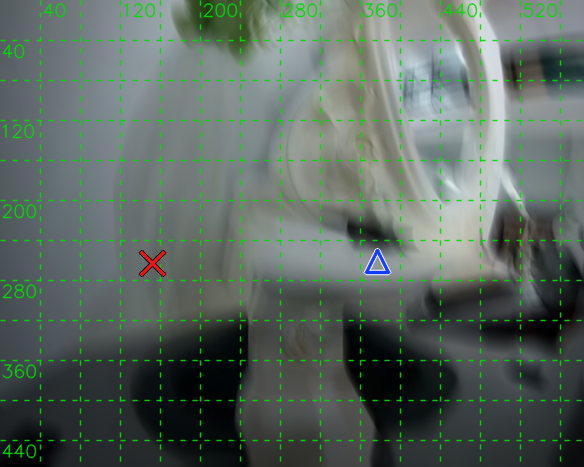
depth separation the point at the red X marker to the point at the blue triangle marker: 0.03 metres
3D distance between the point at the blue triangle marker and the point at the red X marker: 0.14 metres
